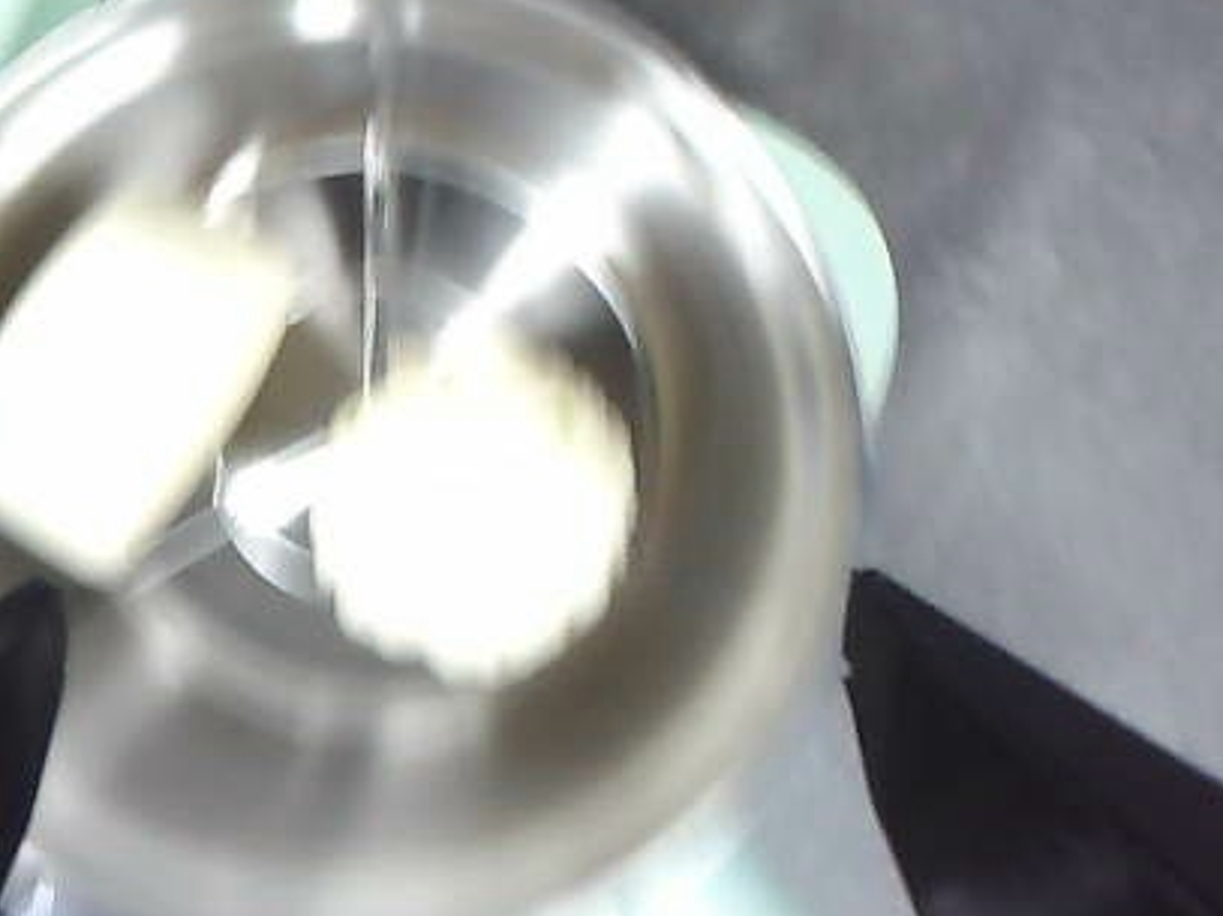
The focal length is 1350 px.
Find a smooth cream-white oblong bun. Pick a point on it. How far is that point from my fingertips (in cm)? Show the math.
Where the fingertips would meet: at (464, 621), depth ≈ 12.3 cm
Smooth cream-white oblong bun: at (118, 373), depth ≈ 21.8 cm
Ahead = object depth − fingertip depth = 21.8 − 12.3 = 9.5 cm
Right of the fingertips ≈ -5.5 cm
Down from the fingertips ≈ -1.7 cm
Distance = √(ahead² + right² + down²) = √(9.5² + (-5.5)² + (-1.7)²) = 11.1 cm
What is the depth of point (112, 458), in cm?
22.3
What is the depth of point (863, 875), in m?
0.341
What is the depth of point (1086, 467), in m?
0.342
